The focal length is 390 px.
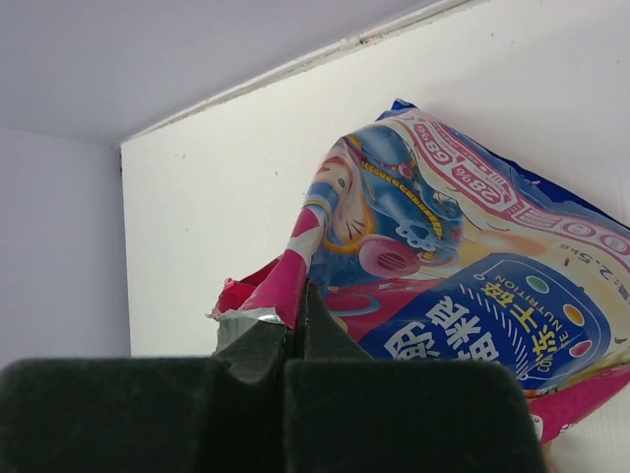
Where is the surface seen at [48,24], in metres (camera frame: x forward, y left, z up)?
(0.437, 0.308, 0.245)

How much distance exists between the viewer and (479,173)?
1.106ft

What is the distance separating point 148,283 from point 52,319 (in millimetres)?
197

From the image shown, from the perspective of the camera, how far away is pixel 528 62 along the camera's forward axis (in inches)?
14.64

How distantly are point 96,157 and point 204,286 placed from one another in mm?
433

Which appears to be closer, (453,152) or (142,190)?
(453,152)

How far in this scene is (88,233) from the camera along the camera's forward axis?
0.83 meters

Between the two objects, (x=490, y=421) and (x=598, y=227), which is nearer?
(x=490, y=421)

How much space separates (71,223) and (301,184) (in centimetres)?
56.0

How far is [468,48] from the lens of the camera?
0.41 metres

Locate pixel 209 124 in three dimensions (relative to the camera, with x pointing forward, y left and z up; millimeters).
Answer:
(661, 186, 195)

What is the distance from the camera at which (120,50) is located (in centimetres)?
49.9

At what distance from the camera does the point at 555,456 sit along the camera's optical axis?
36.4 cm

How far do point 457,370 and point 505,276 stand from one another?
0.736 feet

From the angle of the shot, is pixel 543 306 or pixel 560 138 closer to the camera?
pixel 543 306

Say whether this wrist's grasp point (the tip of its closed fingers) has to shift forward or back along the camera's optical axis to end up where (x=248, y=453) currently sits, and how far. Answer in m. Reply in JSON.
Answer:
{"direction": "back", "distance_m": 0.094}

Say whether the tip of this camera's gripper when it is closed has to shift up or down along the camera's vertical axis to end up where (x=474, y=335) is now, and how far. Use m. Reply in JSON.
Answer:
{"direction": "down", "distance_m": 0.029}

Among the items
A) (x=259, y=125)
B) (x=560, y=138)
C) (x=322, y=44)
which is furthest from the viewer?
(x=259, y=125)

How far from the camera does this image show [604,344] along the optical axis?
9.10 inches

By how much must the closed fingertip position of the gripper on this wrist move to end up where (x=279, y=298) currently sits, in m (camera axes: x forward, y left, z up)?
(-0.028, 0.006, 0.001)

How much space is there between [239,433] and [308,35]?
20.74 inches

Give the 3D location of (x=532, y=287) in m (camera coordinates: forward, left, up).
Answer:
(0.229, -0.128, -0.029)

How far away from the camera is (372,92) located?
47.5 centimetres

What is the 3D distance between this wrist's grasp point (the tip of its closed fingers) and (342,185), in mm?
84

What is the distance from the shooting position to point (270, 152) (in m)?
0.58

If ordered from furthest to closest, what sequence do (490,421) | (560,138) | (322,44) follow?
(322,44) → (560,138) → (490,421)

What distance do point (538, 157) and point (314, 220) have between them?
303mm
